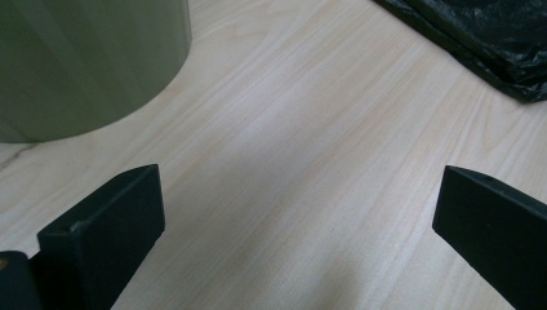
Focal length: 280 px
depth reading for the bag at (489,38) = 0.216 meters
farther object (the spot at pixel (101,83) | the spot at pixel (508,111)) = the spot at pixel (508,111)
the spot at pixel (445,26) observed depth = 0.214 meters
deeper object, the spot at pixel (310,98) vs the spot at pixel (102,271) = the spot at pixel (310,98)
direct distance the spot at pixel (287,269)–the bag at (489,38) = 0.233 meters
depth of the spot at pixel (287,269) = 0.129 meters
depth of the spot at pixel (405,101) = 0.185 meters
